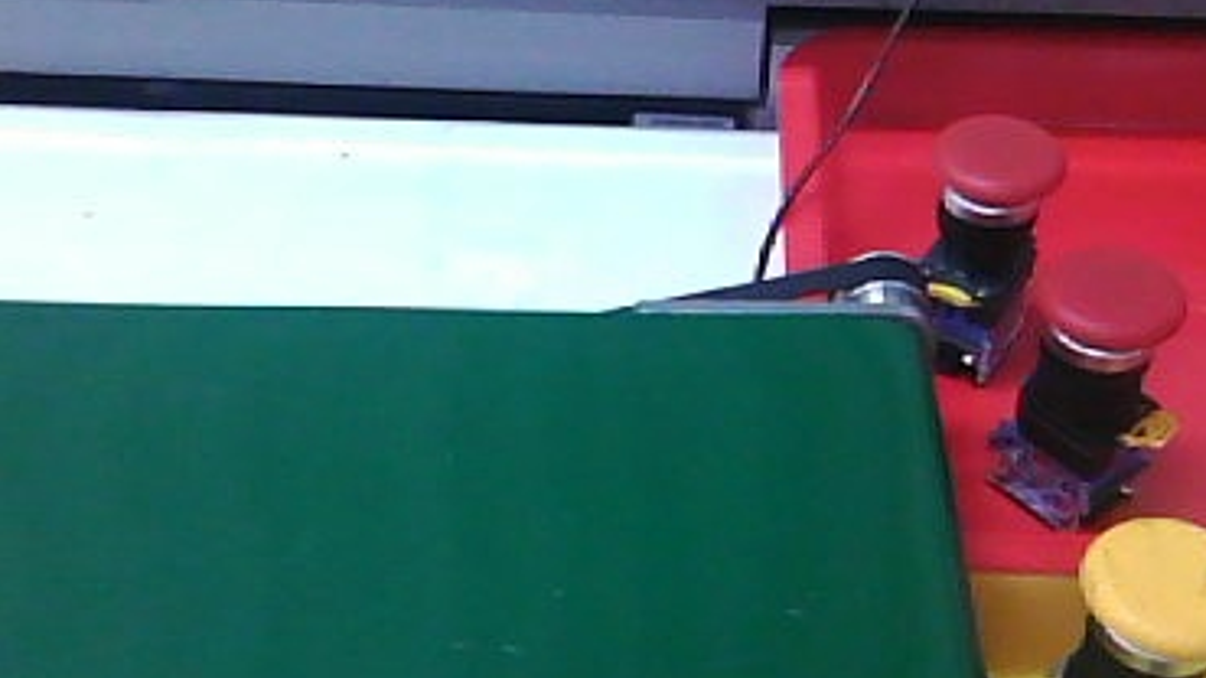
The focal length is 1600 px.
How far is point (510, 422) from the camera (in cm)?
39.4
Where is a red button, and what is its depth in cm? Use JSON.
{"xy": [999, 161], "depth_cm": 45.5}
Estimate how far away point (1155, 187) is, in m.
0.570
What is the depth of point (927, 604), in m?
0.355
